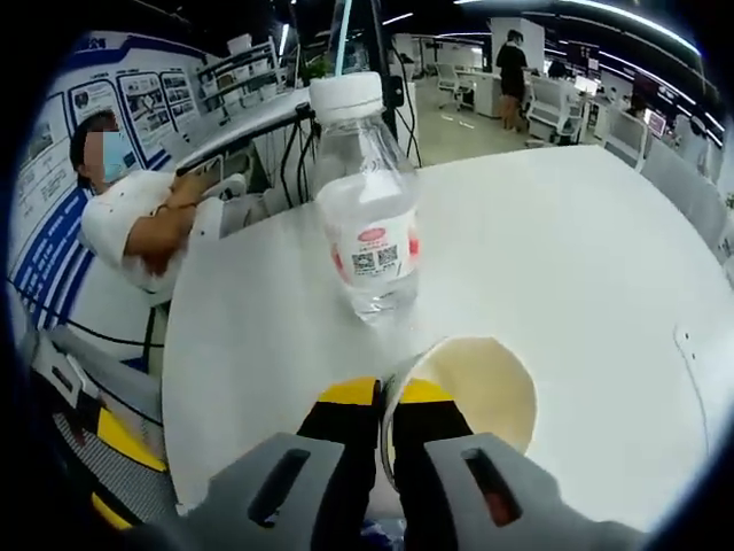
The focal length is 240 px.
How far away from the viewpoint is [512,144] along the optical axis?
2329mm

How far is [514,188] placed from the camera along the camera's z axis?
0.315 meters

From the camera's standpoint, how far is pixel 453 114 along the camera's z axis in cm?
323.6

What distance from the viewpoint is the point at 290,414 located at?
5.95 inches

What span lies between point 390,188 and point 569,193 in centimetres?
38.5

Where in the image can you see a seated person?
(143, 212)

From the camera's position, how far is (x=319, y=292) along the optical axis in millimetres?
228

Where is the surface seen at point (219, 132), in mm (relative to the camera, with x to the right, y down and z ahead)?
(-238, -204, 264)

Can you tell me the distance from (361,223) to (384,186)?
20 mm

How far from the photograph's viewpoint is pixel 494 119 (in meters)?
3.013

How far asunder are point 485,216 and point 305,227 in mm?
228

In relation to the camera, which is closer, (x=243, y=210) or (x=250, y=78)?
(x=243, y=210)

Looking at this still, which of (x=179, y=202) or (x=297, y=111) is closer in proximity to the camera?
(x=297, y=111)

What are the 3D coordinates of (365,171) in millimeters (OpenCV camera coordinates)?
(-6, -42, 100)

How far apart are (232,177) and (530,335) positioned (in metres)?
1.053

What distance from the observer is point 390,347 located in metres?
0.184

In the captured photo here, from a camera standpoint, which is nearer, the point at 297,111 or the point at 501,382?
the point at 501,382

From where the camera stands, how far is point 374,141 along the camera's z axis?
0.096 metres

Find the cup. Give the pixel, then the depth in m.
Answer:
(476, 390), 0.113 m

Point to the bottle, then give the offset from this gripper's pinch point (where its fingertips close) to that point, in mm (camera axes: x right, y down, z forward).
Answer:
(365, 218), offset (-17, -78, -18)
